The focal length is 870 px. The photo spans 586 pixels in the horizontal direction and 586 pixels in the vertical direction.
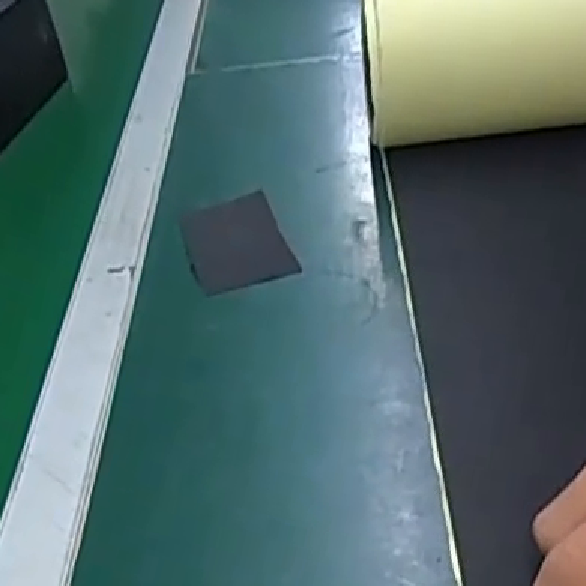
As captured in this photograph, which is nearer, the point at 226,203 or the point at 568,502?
the point at 568,502

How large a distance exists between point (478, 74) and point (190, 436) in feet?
1.04

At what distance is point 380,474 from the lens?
40.3cm

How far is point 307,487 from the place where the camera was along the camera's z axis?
40.4cm

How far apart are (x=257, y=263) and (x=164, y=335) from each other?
8.3 centimetres

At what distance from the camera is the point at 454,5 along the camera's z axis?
562mm

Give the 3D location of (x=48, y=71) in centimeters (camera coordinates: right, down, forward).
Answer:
(-20.7, -18.5, 77.0)

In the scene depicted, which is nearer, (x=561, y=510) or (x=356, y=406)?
(x=561, y=510)

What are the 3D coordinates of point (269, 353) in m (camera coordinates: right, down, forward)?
(-0.013, 0.034, 0.483)

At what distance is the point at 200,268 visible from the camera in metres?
0.55

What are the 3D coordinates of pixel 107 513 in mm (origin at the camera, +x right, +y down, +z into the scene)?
(-87, 103, 400)

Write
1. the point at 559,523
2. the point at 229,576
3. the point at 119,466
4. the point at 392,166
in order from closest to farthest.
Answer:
the point at 559,523
the point at 229,576
the point at 119,466
the point at 392,166

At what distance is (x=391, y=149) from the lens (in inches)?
24.77

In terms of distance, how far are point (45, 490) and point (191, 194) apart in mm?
265

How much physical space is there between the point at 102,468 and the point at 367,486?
0.430ft

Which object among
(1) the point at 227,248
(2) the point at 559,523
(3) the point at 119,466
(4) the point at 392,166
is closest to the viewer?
(2) the point at 559,523

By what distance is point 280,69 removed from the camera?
2.589 feet

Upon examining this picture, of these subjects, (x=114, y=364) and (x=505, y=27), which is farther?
(x=505, y=27)

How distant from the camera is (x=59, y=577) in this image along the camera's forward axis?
1.218 feet

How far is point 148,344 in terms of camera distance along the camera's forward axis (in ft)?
1.61

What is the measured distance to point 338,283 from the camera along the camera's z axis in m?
0.53

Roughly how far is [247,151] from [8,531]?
353 mm

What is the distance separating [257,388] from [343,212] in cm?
16.6
